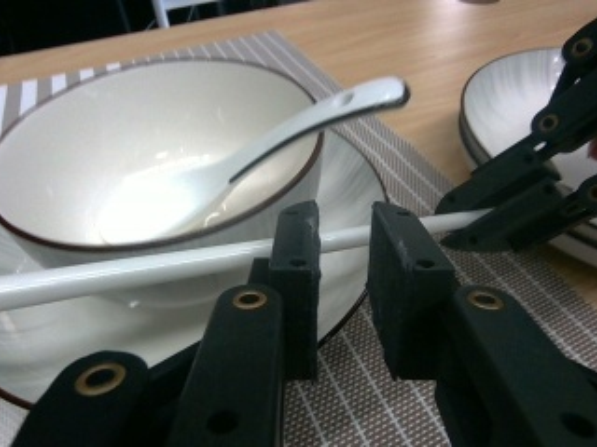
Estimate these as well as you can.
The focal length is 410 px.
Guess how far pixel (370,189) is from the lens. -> approximately 0.186 meters
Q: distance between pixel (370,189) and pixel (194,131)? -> approximately 0.086 meters
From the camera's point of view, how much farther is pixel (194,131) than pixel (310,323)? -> approximately 0.118 meters
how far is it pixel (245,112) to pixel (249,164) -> approximately 0.046 meters
